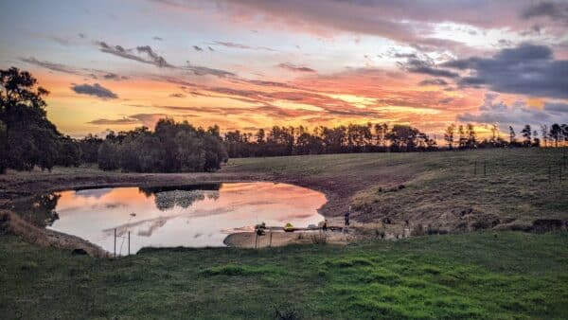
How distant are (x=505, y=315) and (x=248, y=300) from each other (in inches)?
376

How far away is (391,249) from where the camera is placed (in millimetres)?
23750

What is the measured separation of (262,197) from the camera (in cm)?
6869

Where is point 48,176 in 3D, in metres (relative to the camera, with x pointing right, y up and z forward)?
(-47.81, -3.37, 79.00)

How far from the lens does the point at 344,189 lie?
238 ft

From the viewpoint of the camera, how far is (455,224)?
109ft

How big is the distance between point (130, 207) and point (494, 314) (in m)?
53.6

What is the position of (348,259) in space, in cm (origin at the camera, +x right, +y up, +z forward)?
(348, -536, 2088)

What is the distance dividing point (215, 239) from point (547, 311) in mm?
26956

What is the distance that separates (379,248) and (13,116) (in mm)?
69876

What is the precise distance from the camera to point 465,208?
3772cm

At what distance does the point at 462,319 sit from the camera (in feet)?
45.2

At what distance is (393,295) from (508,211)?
2449 centimetres

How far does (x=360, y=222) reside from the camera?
42062 millimetres

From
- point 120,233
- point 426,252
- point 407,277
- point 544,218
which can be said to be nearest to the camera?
point 407,277

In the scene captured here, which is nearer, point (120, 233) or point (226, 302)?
point (226, 302)

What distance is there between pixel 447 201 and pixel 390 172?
115ft

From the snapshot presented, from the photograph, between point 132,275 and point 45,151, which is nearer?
point 132,275

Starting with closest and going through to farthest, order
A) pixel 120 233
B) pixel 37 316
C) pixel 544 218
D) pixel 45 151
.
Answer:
pixel 37 316 → pixel 544 218 → pixel 120 233 → pixel 45 151

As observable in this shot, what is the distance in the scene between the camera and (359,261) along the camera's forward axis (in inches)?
819

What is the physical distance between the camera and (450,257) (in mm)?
21297

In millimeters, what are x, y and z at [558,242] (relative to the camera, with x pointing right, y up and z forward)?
(16525, -4995, 23438)

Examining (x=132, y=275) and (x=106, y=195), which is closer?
(x=132, y=275)
